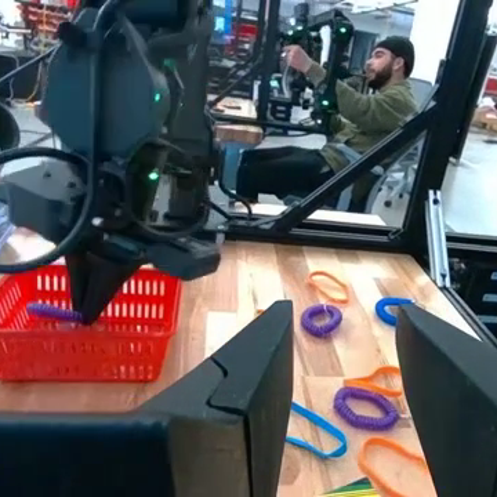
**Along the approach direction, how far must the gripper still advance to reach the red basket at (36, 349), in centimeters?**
19.8cm

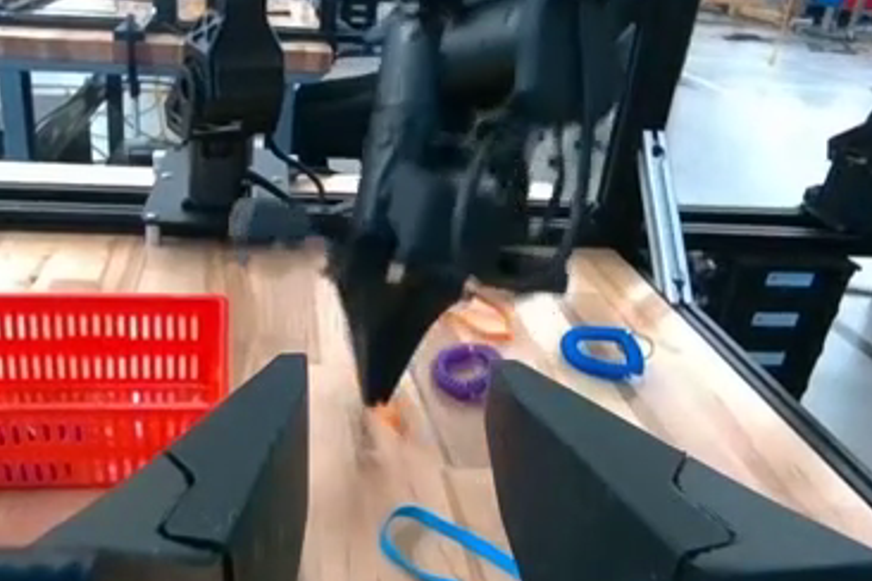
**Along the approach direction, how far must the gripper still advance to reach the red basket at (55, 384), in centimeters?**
30.7cm

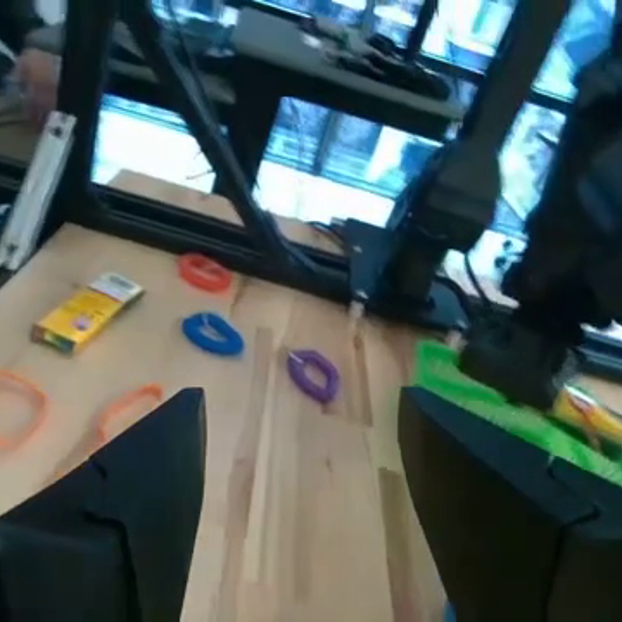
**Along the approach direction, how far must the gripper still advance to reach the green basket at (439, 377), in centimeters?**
31.4cm

